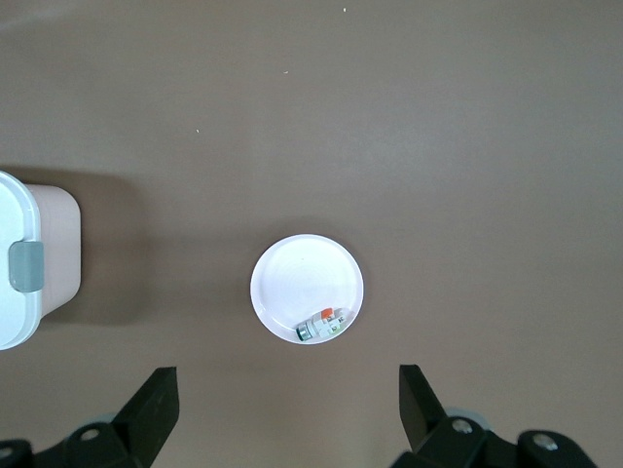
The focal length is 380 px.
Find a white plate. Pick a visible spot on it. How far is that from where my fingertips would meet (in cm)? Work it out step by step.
Where the fingertips would meet: pixel (288, 372), depth ≈ 16.4 cm
White plate: pixel (306, 275), depth ≈ 62.8 cm
Forward = object depth - fingertip depth = 62.8 - 16.4 = 46.4 cm
Right of the fingertips ≈ -0.2 cm
Down from the fingertips ≈ 0.6 cm
Distance = √(forward² + right² + down²) = √(46.4² + (-0.2)² + 0.6²) = 46.4 cm
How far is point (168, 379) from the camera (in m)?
0.140
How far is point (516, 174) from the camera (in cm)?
60.4
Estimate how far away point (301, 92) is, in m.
0.593
